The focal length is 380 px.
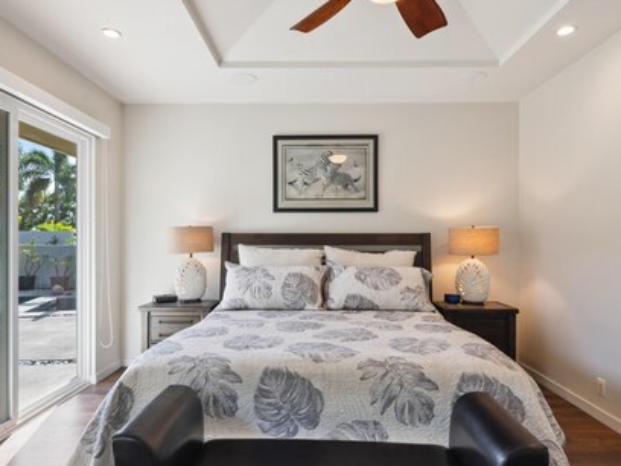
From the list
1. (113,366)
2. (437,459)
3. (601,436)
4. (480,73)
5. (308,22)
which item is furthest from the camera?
(113,366)

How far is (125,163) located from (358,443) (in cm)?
331

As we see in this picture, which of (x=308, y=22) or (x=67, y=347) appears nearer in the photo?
(x=308, y=22)

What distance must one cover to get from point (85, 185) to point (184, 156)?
885 millimetres

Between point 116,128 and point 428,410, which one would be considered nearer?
point 428,410

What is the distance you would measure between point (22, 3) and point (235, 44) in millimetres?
1249

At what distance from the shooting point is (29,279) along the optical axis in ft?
8.91

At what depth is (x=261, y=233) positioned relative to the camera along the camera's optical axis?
3582 millimetres

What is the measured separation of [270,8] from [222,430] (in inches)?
99.7

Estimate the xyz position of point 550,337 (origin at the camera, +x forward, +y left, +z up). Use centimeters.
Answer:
(316, -199, -86)

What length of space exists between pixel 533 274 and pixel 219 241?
288 centimetres

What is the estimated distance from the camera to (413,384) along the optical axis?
164 centimetres

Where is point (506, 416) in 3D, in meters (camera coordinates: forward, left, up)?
(1.31, -0.67, -0.63)

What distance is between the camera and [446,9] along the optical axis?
8.53 ft

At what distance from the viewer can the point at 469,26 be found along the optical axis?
2.71 metres

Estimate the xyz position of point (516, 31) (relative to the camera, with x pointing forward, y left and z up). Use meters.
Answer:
(2.56, -1.39, 1.36)

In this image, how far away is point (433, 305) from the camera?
308cm

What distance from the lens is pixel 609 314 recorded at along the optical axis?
2529 millimetres

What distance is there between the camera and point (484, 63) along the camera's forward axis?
9.46 ft

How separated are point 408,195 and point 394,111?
81 centimetres

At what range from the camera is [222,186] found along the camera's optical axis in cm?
367

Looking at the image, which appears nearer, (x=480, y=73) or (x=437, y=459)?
(x=437, y=459)

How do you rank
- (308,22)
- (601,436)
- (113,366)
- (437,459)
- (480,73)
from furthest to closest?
1. (113,366)
2. (480,73)
3. (601,436)
4. (308,22)
5. (437,459)
